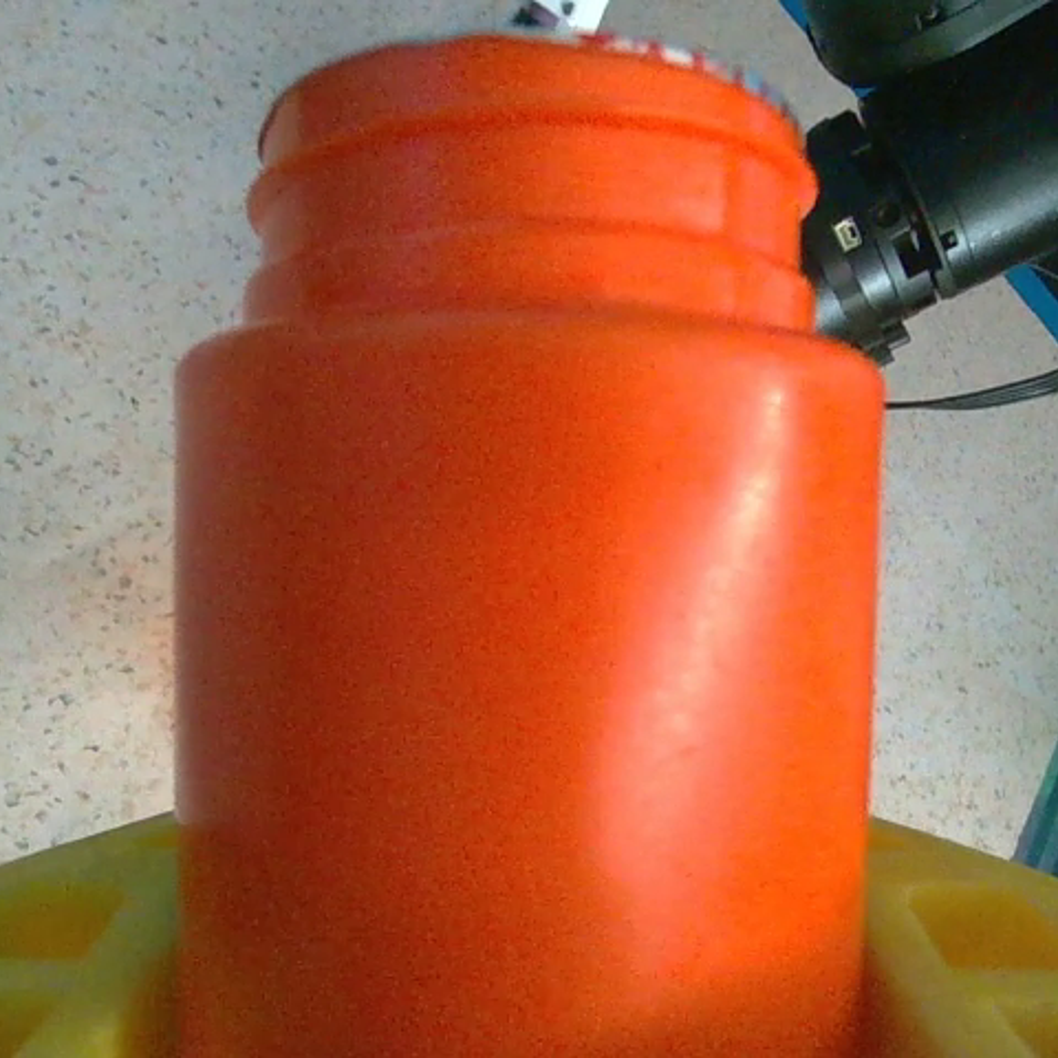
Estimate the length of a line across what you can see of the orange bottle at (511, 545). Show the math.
True span ≈ 4.6 cm
Opposite edges: (177, 545), (878, 545)
Span in pixels = 878 − 177 = 701 px
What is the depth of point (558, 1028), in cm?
4.7
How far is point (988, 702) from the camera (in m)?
0.40
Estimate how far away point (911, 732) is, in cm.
37.1
